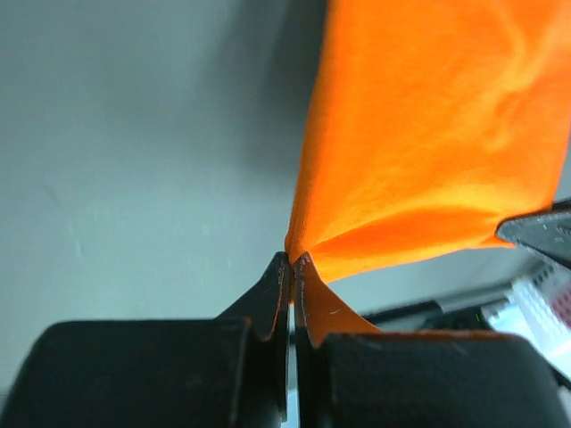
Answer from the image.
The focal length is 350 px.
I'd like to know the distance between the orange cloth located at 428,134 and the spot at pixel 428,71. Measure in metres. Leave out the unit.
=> 0.03
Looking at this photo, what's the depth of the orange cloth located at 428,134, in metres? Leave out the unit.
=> 0.18
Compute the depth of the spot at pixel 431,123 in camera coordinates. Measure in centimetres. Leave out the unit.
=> 18
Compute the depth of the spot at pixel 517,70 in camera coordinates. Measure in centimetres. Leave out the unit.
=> 18
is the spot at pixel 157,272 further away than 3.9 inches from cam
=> yes
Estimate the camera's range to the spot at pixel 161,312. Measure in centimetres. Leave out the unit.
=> 24
